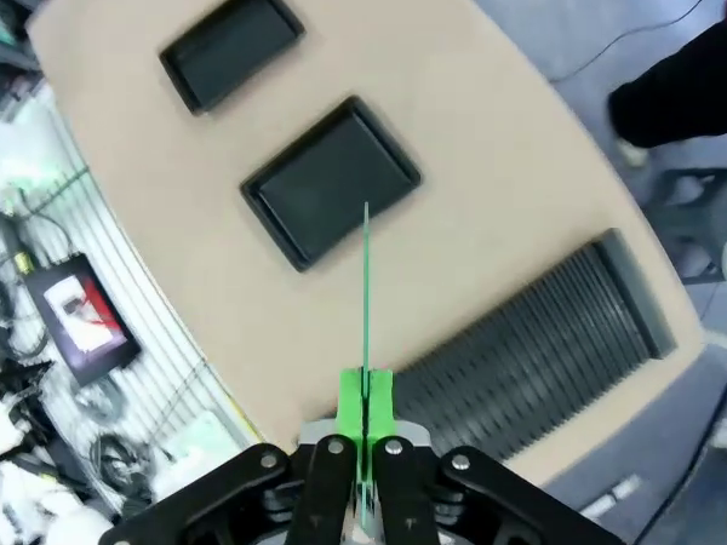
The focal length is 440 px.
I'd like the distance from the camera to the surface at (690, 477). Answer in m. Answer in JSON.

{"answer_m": 1.297}

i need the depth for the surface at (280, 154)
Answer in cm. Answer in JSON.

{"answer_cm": 51.8}

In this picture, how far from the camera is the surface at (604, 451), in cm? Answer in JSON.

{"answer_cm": 136.9}

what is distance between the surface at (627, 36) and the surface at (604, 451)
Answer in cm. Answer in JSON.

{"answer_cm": 158.2}

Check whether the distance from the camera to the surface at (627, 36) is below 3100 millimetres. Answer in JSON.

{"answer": true}

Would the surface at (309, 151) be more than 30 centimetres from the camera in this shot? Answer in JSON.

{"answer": true}

